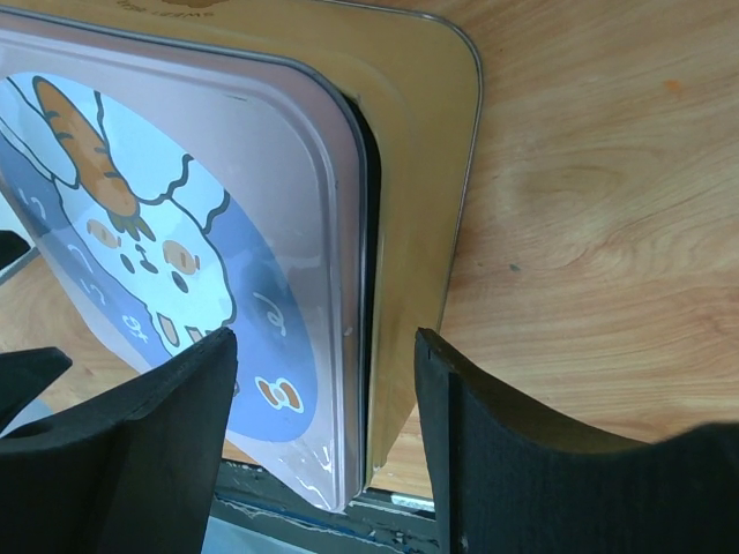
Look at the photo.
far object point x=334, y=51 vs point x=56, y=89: point x=56, y=89
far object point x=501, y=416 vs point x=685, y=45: point x=685, y=45
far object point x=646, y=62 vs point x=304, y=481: point x=304, y=481
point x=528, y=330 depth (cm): 19.4
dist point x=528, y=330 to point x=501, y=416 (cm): 11.8
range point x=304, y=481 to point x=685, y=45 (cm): 19.0
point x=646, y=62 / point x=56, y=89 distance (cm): 15.9
